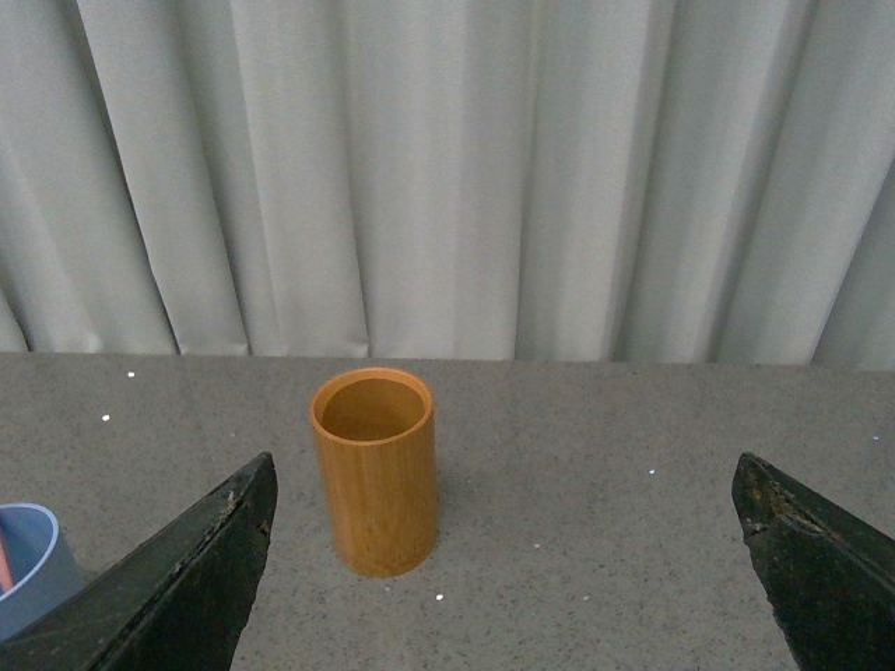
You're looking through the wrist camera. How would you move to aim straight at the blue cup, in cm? 22.7 centimeters to the left and 19.3 centimeters down
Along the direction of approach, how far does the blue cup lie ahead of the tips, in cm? approx. 11.9 centimeters
